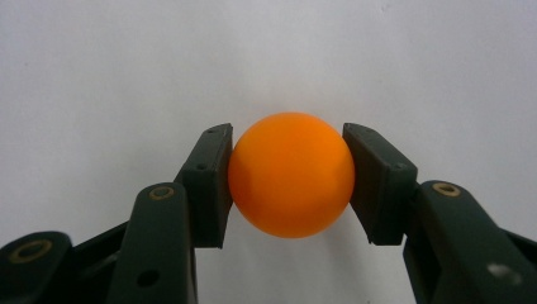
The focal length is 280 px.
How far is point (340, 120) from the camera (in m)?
0.130
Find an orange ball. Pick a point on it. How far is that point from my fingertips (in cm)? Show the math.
Where the fingertips would meet: pixel (289, 167), depth ≈ 11.2 cm
Orange ball: pixel (291, 165), depth ≈ 8.4 cm
Forward = object depth − fingertip depth = 8.4 − 11.2 = -2.8 cm
Right of the fingertips ≈ -0.2 cm
Down from the fingertips ≈ -0.2 cm
Straight-line distance = √(forward² + right² + down²) = √((-2.8)² + (-0.2)² + (-0.2)²) = 2.8 cm
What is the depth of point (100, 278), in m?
0.064
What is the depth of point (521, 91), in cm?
12.4
